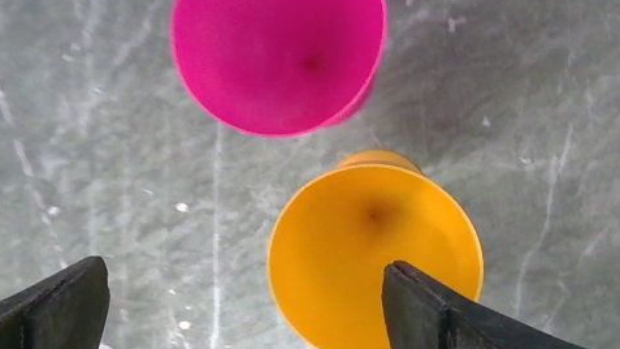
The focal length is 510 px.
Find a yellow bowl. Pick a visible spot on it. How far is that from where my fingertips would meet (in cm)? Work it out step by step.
Where the fingertips would meet: pixel (253, 266), depth ≈ 14.9 cm
Yellow bowl: pixel (328, 265), depth ≈ 24.2 cm
Ahead = object depth - fingertip depth = 24.2 - 14.9 = 9.3 cm
Right of the fingertips ≈ 3.3 cm
Down from the fingertips ≈ 1.0 cm
Straight-line distance = sqrt(ahead^2 + right^2 + down^2) = sqrt(9.3^2 + 3.3^2 + 1.0^2) = 9.9 cm
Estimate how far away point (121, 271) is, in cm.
41.1
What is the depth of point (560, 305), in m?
0.343
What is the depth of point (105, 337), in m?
0.424
